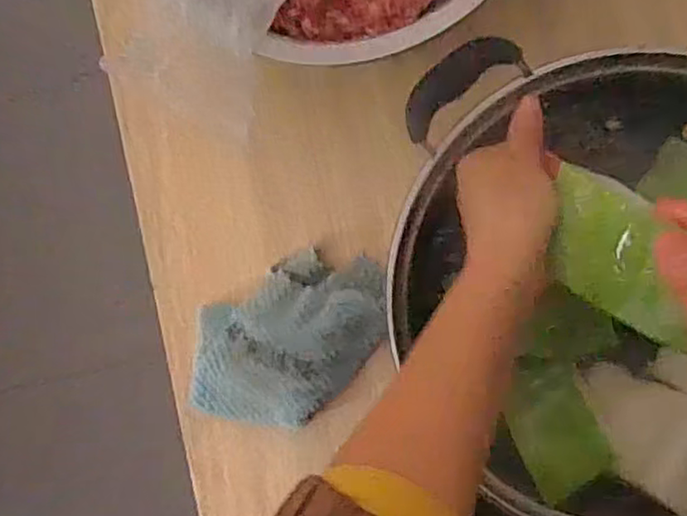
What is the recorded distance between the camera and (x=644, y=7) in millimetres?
482

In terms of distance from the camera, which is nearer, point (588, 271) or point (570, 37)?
point (588, 271)

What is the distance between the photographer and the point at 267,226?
0.530 metres

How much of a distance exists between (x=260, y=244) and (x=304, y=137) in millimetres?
91

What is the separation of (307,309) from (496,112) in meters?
0.196

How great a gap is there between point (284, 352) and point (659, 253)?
10.92 inches

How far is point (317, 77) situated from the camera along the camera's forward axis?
0.508 metres

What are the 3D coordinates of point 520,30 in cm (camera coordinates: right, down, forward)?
(14.4, -18.1, 51.7)

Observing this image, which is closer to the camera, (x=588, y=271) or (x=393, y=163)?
(x=588, y=271)

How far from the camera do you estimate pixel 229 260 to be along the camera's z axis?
21.04 inches

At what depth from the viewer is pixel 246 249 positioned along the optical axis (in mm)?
532

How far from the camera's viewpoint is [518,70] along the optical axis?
385 mm

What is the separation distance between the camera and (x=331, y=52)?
0.446 metres

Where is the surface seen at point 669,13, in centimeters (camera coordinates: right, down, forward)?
(24.5, -18.3, 47.2)

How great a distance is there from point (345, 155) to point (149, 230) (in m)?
0.172

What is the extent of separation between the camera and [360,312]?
1.540ft

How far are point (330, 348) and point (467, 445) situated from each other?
7.97 inches

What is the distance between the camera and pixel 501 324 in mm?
302

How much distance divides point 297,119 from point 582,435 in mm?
315

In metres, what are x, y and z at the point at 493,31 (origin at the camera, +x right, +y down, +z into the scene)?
(0.122, -0.181, 0.521)
